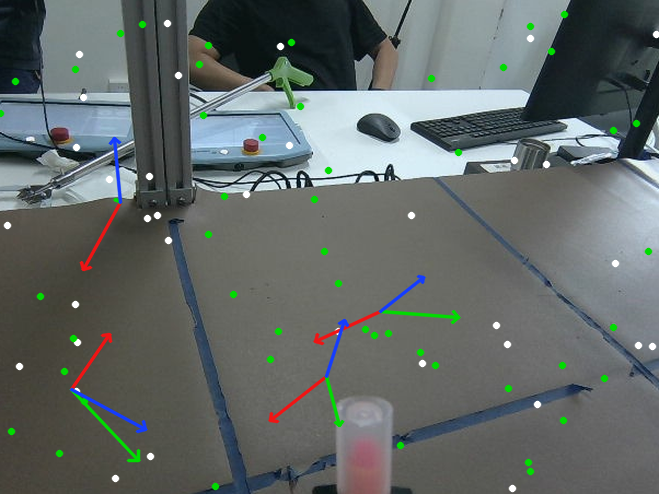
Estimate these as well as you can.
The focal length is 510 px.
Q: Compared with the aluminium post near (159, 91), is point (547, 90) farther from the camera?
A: Yes.
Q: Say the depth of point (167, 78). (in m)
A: 0.537
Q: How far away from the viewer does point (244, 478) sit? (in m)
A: 0.357
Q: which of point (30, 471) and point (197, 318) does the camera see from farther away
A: point (197, 318)
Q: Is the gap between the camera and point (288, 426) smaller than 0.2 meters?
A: No.
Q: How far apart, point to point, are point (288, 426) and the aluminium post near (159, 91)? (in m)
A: 0.368
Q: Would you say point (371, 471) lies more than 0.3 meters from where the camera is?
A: No.
